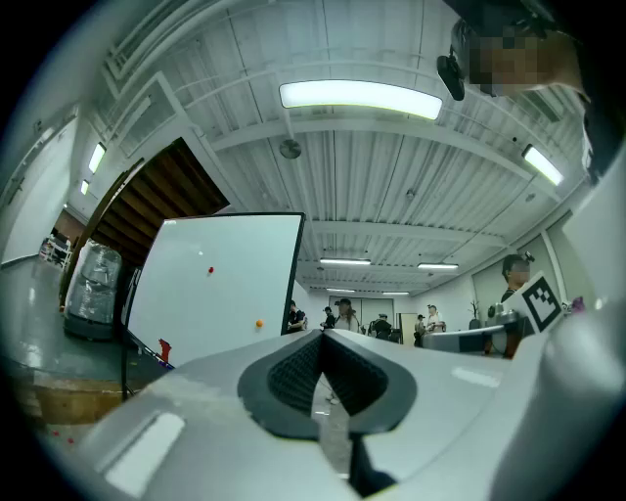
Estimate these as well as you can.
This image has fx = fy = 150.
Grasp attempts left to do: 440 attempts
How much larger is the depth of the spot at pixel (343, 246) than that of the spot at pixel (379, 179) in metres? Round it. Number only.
1.6
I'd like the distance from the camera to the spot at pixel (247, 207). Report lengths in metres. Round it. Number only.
2.2
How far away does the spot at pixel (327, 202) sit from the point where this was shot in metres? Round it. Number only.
2.3
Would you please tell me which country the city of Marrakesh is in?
Marrakesh is in Morocco.
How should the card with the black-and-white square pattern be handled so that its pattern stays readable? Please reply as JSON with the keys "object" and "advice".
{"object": "patterned card", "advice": "Hold it by the edges and avoid bending it or covering the pattern."}
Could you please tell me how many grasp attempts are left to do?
440 attempts
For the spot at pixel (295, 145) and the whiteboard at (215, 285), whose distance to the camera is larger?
spot at pixel (295, 145)
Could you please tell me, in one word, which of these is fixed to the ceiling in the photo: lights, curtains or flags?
Lights
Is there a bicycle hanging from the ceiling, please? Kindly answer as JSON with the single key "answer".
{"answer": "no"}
